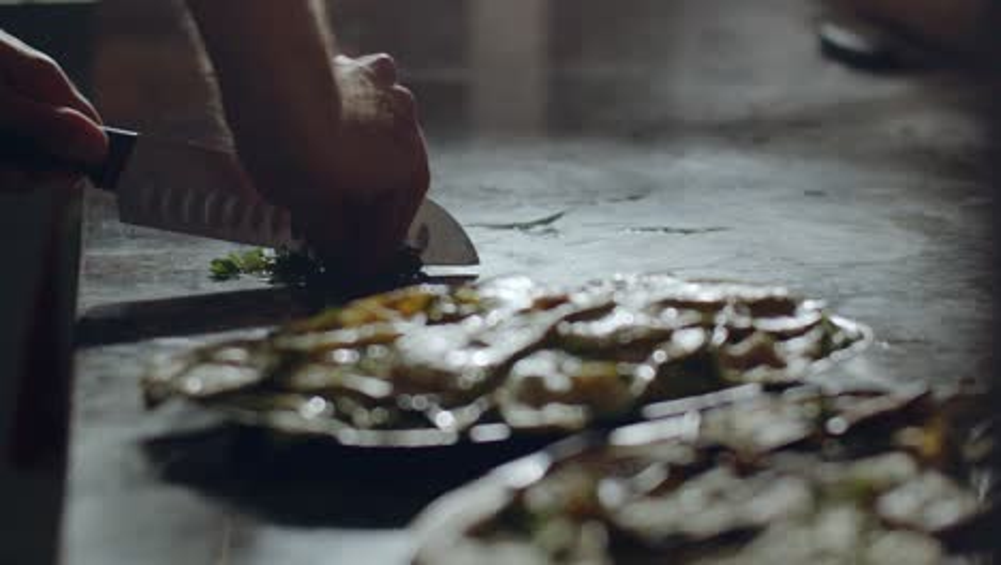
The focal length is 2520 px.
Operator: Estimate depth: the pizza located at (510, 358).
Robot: around 1002 mm
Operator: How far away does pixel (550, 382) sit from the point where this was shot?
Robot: around 982 mm
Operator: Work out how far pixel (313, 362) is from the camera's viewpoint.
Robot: around 1003 mm
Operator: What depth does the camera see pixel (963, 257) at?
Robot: around 1311 mm
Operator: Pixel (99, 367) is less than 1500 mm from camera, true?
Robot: yes
